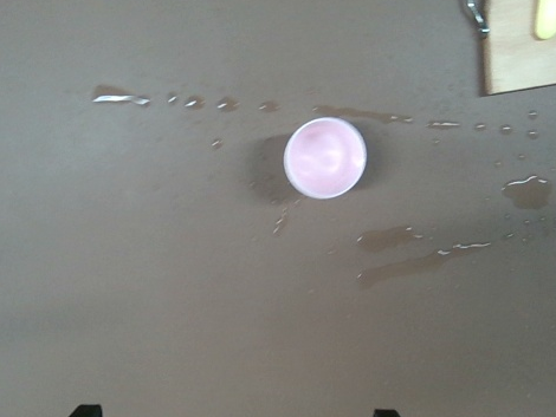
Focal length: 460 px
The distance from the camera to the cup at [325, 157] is 49.0 cm.
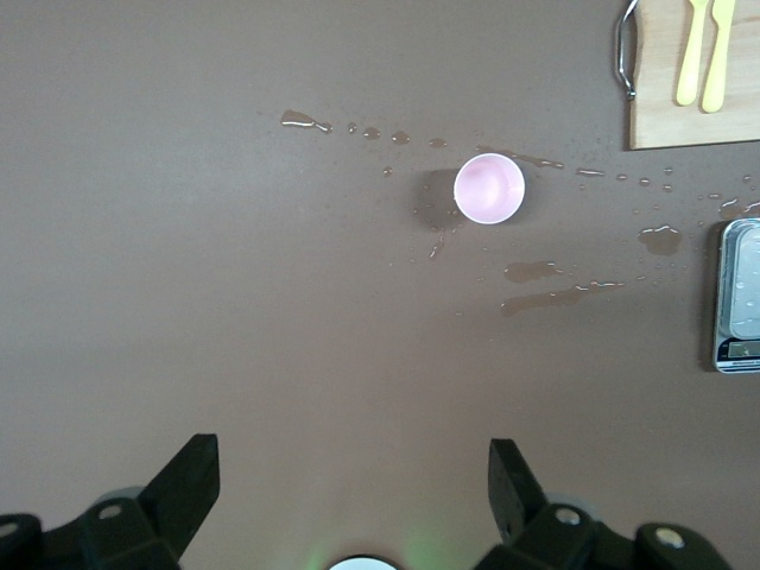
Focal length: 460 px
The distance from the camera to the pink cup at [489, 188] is 57.4 cm.
